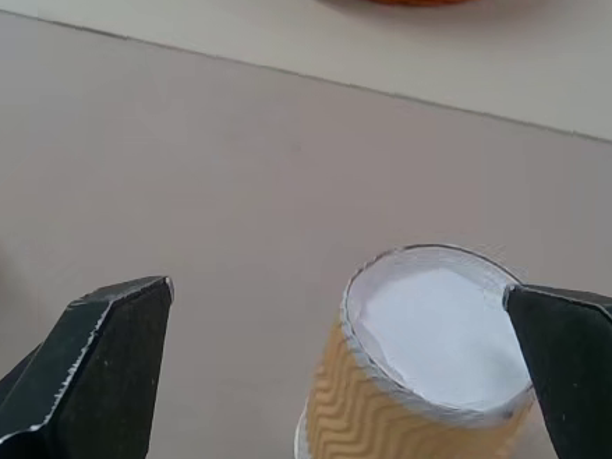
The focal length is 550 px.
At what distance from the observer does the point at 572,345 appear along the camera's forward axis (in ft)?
0.268

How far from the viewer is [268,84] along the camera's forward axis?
0.373 metres

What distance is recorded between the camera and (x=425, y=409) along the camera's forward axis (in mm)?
130

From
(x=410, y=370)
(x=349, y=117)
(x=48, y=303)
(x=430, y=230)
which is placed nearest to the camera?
(x=410, y=370)

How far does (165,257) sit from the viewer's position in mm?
259

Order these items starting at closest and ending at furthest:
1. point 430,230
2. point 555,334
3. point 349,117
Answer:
1. point 555,334
2. point 430,230
3. point 349,117

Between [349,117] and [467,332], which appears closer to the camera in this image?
[467,332]

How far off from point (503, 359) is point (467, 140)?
23.2 centimetres

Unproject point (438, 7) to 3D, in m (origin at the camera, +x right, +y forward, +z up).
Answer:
(0.110, 0.473, 0.185)

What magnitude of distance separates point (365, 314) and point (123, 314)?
0.080 meters

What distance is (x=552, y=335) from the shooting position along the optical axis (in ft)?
0.288

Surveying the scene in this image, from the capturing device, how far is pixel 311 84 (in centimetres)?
37.7

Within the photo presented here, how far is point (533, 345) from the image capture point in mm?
95

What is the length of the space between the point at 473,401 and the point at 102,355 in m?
0.093

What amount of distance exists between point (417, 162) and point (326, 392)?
7.66 inches

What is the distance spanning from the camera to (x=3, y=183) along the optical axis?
287mm

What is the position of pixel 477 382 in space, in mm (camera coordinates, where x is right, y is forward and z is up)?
(41, 132, -37)

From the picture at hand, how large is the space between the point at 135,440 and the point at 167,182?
0.234 meters

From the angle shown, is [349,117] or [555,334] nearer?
[555,334]

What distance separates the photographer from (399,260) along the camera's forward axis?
0.157m

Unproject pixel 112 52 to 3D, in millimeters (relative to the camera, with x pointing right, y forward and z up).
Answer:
(-134, 388, 123)

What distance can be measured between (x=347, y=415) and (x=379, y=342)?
0.029m

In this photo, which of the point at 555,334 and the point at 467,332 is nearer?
the point at 555,334
